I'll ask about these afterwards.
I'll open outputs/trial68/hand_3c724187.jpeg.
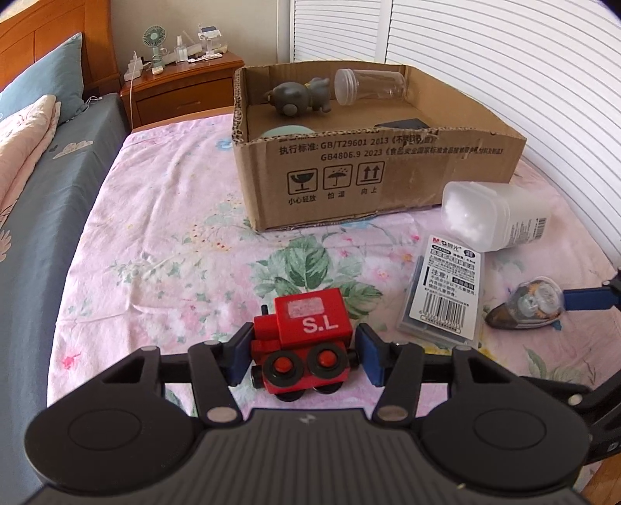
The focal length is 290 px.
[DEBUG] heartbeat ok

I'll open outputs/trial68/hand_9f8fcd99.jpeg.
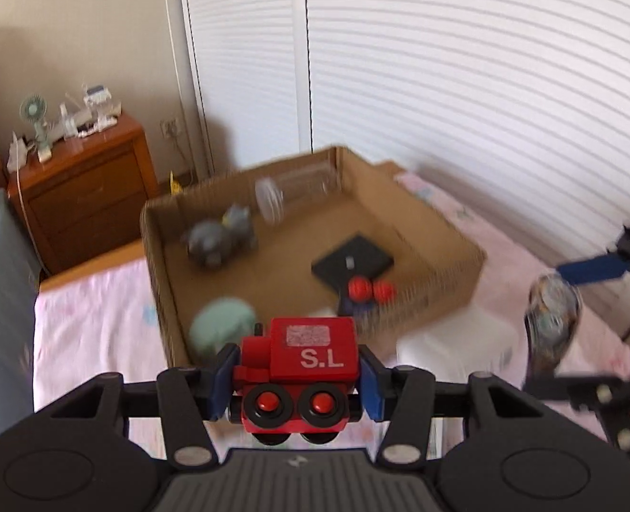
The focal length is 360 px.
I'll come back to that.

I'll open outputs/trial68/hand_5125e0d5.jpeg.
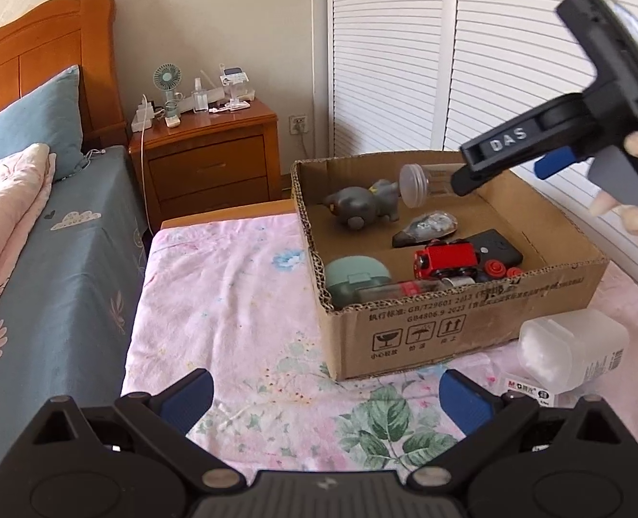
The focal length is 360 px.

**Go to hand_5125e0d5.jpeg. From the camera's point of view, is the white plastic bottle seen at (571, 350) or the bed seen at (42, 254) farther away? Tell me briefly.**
The bed is further away.

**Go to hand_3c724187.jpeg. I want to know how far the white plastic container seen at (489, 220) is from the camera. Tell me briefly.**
Around 17.5 centimetres.

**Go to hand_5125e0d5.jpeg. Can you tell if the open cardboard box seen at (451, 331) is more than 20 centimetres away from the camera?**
yep

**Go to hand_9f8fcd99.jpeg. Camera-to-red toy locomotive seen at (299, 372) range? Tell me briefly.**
12.5 centimetres.

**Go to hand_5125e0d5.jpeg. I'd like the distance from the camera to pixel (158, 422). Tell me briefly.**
Close to 7.5 centimetres.

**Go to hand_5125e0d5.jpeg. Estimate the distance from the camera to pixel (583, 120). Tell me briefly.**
That's 14.1 centimetres.

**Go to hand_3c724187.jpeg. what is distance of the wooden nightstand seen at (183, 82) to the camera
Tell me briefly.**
I'd estimate 82.3 centimetres.

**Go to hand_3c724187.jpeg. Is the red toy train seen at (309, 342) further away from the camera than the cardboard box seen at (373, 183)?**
nope

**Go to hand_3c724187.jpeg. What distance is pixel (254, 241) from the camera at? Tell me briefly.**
It's 21.0 centimetres away.

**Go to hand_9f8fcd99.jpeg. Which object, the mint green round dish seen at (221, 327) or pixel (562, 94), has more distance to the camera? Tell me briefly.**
Probably pixel (562, 94).

